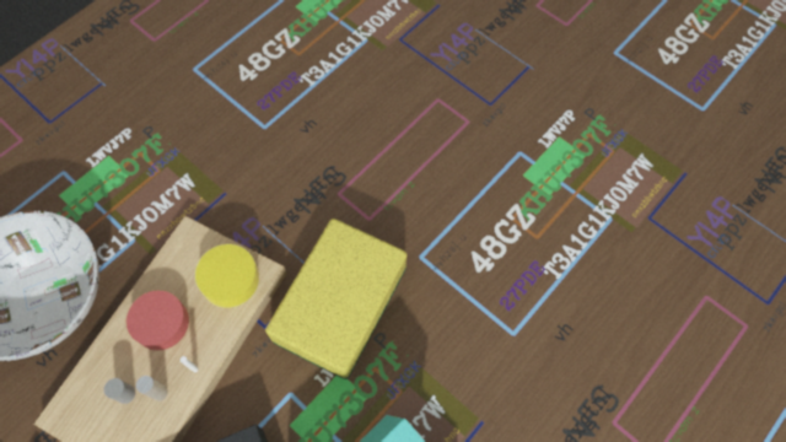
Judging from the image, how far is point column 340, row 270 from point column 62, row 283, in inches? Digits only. 9
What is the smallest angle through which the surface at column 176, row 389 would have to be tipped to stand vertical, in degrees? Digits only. 90
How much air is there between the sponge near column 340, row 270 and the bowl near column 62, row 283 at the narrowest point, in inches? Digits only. 5
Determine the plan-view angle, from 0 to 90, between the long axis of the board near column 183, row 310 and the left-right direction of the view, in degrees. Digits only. 62
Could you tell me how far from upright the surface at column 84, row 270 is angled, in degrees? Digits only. 44
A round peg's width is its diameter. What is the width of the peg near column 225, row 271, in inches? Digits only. 2
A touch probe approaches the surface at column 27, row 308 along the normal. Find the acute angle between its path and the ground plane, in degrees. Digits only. 90
